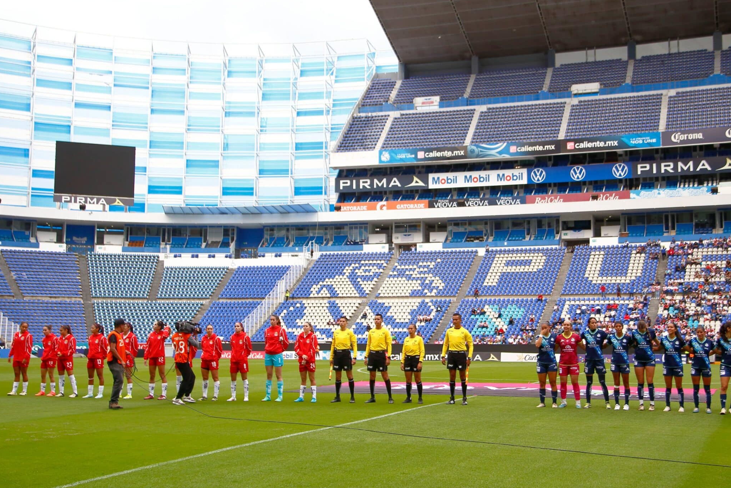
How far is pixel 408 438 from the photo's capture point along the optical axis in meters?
11.6

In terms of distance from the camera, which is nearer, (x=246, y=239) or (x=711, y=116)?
(x=711, y=116)

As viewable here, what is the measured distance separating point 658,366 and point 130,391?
24.4m

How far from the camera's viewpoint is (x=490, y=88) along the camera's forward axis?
2552 inches

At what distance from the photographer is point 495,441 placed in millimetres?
11248

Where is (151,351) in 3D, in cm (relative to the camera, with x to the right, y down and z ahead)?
(-551, 277, 1873)

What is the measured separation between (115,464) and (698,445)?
8.49 m

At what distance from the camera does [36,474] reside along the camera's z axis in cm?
895

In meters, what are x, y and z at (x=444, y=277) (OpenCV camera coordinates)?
(5.99, 2.54, 53.90)

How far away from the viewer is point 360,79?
6881cm

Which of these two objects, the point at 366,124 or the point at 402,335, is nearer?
the point at 402,335

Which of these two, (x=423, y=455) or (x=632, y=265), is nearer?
(x=423, y=455)

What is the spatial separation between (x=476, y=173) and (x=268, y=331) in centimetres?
4325

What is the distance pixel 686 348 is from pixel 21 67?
62.9 m

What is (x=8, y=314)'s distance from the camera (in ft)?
162

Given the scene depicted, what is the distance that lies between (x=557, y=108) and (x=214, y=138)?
30912 millimetres

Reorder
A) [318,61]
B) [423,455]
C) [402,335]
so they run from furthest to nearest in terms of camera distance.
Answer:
[318,61]
[402,335]
[423,455]

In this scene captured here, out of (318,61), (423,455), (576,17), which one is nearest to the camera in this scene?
(423,455)

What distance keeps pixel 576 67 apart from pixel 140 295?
138 feet

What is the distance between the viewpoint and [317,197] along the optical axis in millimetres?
64978

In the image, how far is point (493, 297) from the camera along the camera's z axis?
4987 cm

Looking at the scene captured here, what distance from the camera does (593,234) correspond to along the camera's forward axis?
5582cm

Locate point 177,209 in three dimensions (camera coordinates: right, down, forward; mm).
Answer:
(-16372, -2982, 63202)
